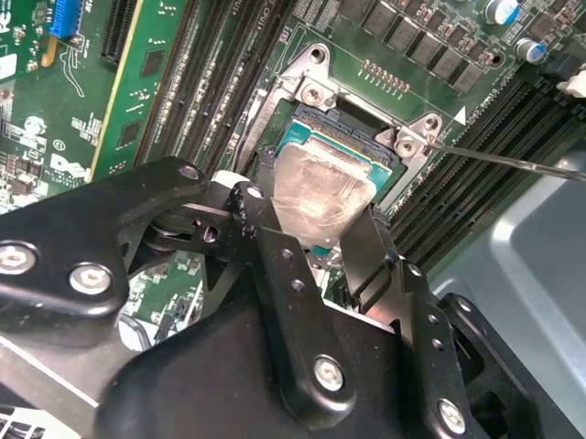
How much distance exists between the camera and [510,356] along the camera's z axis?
0.100 m

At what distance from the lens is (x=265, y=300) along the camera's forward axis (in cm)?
7.5

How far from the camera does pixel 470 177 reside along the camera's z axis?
16.6 centimetres

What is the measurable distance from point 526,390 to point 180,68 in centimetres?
15.1

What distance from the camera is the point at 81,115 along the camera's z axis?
15.3cm

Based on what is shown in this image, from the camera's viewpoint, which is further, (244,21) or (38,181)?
(38,181)

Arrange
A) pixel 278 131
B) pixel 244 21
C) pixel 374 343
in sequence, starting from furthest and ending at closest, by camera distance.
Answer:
pixel 278 131, pixel 244 21, pixel 374 343

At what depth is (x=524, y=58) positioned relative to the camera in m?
0.133

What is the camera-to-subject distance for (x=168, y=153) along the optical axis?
16.0 centimetres

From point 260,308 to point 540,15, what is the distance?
14.3 centimetres

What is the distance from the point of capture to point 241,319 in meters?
0.071

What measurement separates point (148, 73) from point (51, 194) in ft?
0.303

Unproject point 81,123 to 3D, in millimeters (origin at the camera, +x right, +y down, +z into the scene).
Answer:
(-91, -41, 155)

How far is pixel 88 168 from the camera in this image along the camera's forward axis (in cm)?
16.8

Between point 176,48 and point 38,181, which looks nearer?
point 176,48

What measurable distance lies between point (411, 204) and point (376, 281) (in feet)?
0.209

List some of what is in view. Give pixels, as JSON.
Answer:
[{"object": "thin locking lever", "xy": [513, 160]}]

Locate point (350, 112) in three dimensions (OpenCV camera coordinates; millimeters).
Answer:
(24, -43, 150)
